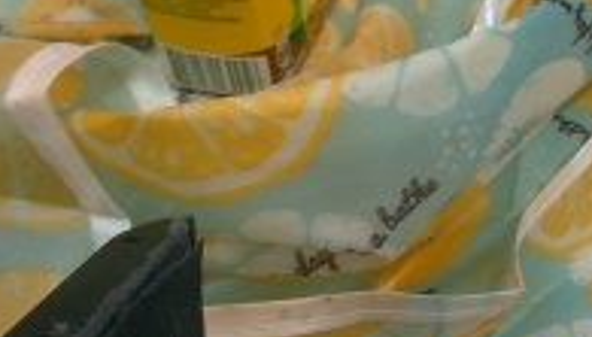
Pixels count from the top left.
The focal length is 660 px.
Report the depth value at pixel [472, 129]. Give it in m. About 0.123 meters
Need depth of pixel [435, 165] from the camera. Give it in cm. About 12.4 centimeters
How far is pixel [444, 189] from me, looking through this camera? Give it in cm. About 12.7 centimeters
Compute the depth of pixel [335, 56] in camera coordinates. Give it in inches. About 9.0 inches
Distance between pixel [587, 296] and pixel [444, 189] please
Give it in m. About 0.060 meters
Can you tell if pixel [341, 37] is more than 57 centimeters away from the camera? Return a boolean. False
